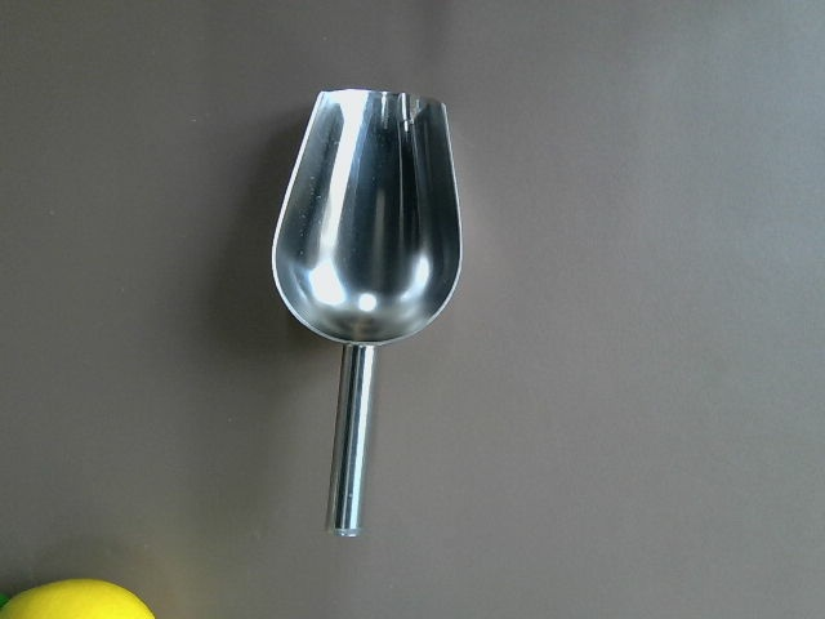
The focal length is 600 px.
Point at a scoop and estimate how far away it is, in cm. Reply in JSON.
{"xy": [368, 258], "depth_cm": 29.9}
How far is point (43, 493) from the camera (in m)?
0.35
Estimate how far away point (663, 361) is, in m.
0.34
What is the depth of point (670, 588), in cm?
34.6
